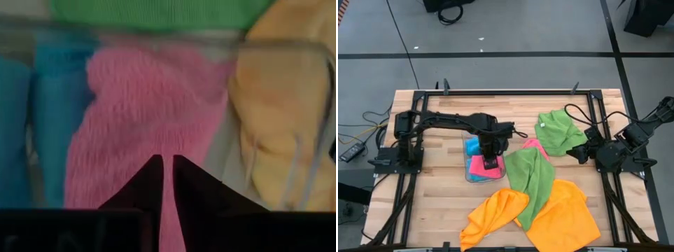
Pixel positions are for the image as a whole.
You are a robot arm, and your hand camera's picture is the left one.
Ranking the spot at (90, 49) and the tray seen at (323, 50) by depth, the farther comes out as the tray seen at (323, 50).
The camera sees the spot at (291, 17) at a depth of 189 mm.
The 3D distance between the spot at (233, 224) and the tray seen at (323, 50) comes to 211 mm.
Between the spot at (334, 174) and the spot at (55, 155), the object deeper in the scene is the spot at (334, 174).
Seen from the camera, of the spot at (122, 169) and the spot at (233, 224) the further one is the spot at (122, 169).
